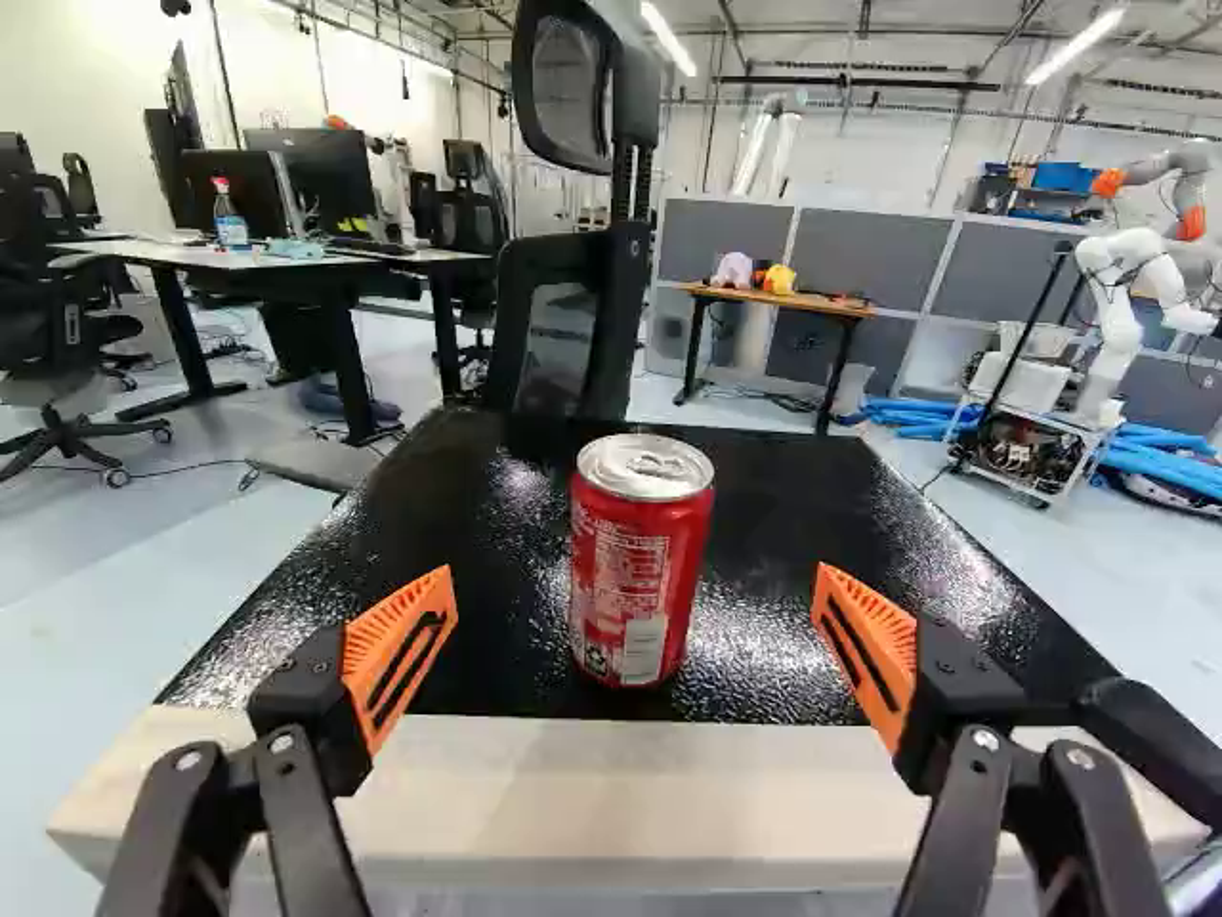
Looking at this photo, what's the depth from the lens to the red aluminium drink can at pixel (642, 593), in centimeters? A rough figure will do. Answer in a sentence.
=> The camera sees the red aluminium drink can at pixel (642, 593) at a depth of 19 cm.
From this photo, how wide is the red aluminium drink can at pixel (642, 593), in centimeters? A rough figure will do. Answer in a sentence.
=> To fit around the red aluminium drink can at pixel (642, 593), the fingers should spread 6 cm.
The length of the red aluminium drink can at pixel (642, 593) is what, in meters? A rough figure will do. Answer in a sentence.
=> Measured end to end, the red aluminium drink can at pixel (642, 593) is approximately 0.12 m.
